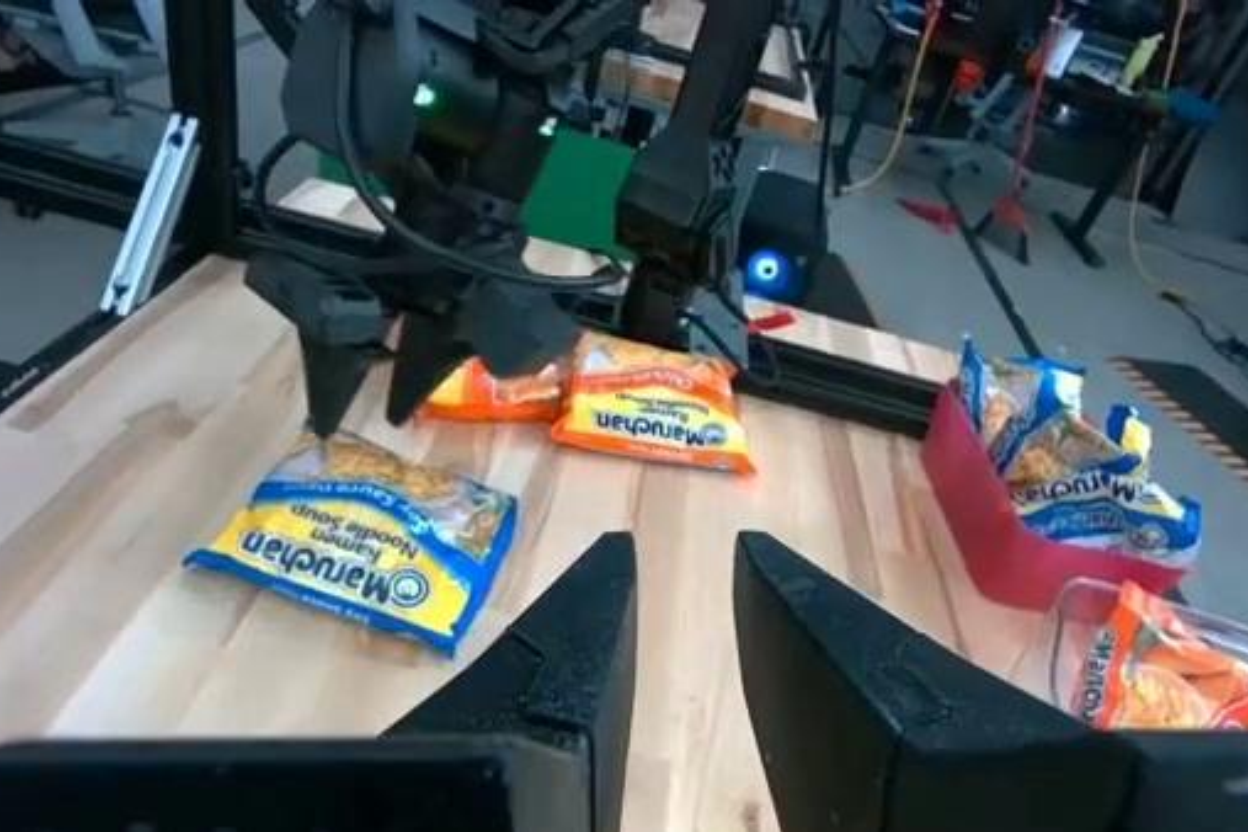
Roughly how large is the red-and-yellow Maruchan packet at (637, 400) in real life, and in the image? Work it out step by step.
True size ≈ 12.8 cm
Edge pixels: (566, 385), (739, 423)
Size in pixels = √((739 − 566)² + (423 − 385)²) = 177 px
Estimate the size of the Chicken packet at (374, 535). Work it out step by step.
True size ≈ 13.1 cm
Edge pixels: (254, 495), (494, 576)
Size in pixels = √((494 − 254)² + (576 − 495)²) = 253 px
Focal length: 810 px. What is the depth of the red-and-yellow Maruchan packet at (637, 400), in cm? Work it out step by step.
Depth = focal length × true size ÷ size in pixels = 810 × 12.8 ÷ 177 = 58.6 cm
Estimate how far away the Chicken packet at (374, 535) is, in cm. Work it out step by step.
Depth = focal length × true size ÷ size in pixels = 810 × 13.1 ÷ 253 = 41.9 cm
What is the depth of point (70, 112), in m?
2.282
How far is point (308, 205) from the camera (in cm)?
73.8
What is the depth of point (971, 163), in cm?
429.9
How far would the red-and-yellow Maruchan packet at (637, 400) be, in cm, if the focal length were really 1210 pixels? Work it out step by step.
Depth = focal length × true size ÷ size in pixels = 1210 × 12.8 ÷ 177 = 87.5 cm
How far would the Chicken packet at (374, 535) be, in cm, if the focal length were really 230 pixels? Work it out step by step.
Depth = focal length × true size ÷ size in pixels = 230 × 13.1 ÷ 253 = 11.9 cm
